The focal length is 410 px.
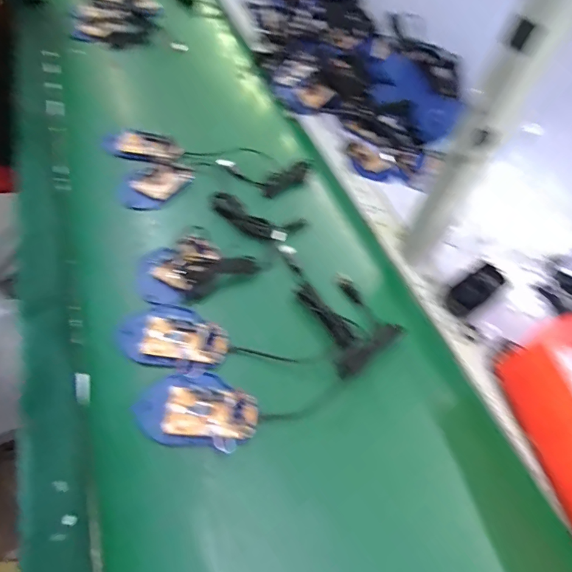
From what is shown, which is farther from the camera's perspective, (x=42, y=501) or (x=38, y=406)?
(x=38, y=406)

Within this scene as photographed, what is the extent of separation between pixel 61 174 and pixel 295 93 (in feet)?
1.40

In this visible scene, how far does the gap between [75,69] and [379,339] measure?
0.78m

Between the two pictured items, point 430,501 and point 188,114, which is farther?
point 188,114

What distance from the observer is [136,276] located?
492 millimetres

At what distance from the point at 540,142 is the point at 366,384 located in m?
0.50

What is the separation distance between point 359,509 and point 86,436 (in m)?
0.27

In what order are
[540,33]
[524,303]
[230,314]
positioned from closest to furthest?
[540,33]
[230,314]
[524,303]

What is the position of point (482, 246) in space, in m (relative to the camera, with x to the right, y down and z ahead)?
(0.302, -0.060, 0.614)

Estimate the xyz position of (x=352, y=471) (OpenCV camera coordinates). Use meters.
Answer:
(0.069, 0.191, 0.418)

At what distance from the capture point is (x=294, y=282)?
512mm

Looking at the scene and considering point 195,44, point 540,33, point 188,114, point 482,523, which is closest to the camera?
point 540,33

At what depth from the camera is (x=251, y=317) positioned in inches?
18.77

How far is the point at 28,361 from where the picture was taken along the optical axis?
417 mm

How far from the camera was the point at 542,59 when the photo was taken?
349mm

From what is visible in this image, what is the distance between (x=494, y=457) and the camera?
1.318ft

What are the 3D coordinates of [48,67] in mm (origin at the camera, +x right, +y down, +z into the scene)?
(-433, -400, 777)

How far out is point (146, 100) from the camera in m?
0.99

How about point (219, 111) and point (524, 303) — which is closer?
point (524, 303)

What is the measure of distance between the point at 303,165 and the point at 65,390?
44.4 centimetres

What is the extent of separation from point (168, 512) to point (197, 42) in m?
0.92

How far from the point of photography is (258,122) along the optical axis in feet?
4.05

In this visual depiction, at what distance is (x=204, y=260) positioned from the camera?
1.639 ft
